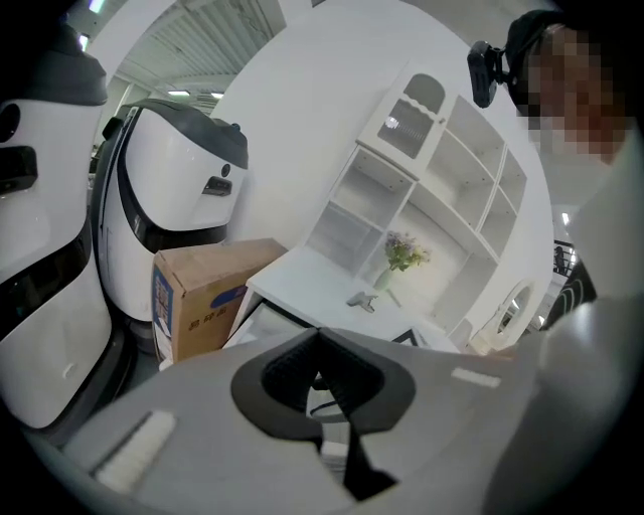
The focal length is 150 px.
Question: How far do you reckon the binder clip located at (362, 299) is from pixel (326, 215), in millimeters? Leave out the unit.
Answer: 516

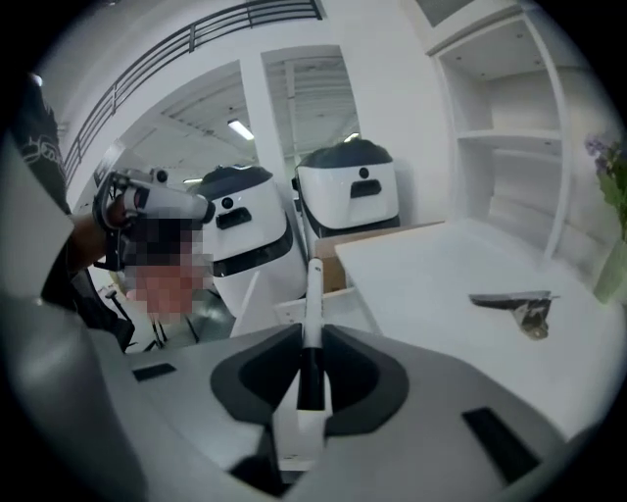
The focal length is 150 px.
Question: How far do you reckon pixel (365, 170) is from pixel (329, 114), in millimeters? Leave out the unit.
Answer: 3614

